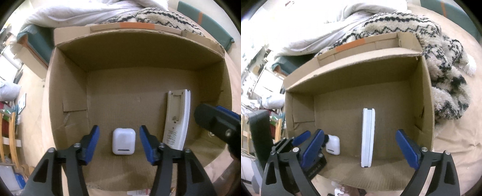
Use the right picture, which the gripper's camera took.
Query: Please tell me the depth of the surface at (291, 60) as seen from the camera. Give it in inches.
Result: I'd estimate 15.0in.
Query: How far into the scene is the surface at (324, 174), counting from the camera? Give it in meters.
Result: Maybe 0.134m.
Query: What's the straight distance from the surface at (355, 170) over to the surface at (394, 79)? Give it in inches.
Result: ~7.9in
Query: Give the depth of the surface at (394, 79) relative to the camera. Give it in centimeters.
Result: The depth is 17.2cm.
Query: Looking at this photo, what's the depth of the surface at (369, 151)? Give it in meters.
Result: Somewhere near 0.159m.
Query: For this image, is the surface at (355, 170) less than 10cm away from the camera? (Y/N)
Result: N.
